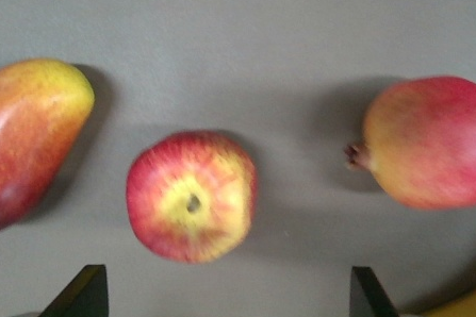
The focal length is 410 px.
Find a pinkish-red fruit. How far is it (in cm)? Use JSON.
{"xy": [439, 147], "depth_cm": 19.8}
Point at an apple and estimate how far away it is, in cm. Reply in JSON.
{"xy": [191, 184], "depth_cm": 20.8}
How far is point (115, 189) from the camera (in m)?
0.271
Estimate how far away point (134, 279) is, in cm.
27.5
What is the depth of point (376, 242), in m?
0.274
